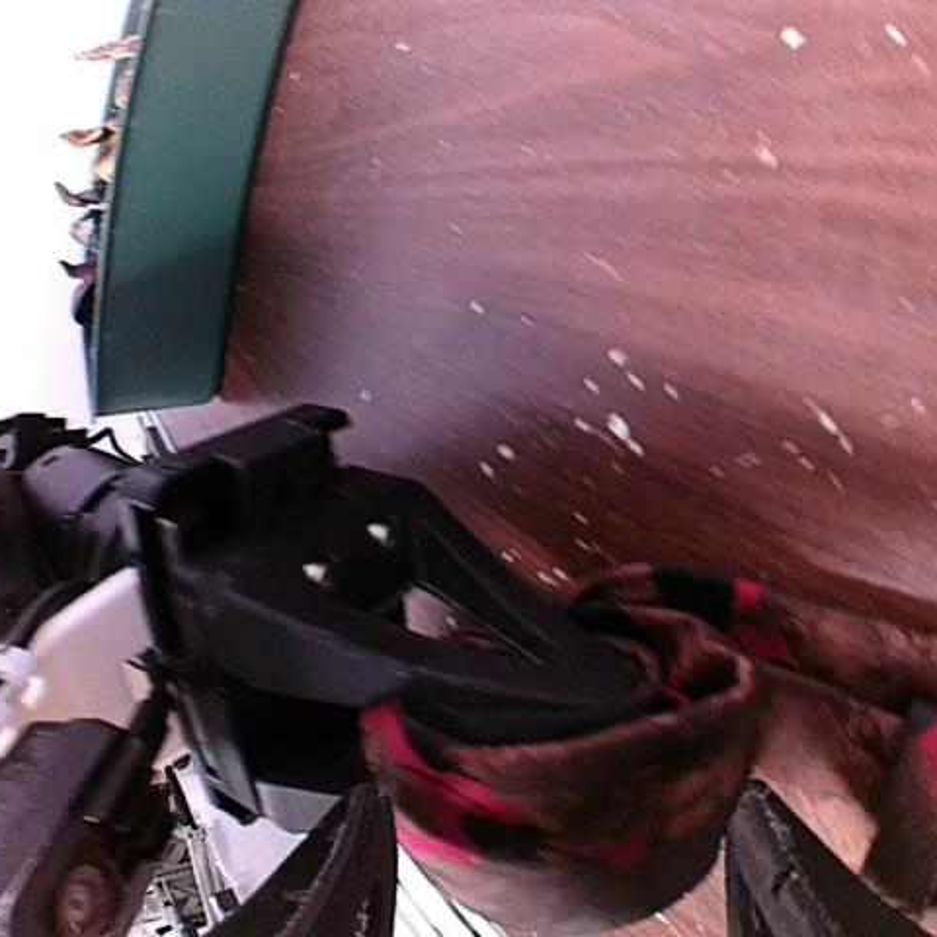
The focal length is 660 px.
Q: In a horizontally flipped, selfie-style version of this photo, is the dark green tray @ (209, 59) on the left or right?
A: Right
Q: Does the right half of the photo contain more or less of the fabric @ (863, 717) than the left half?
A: More
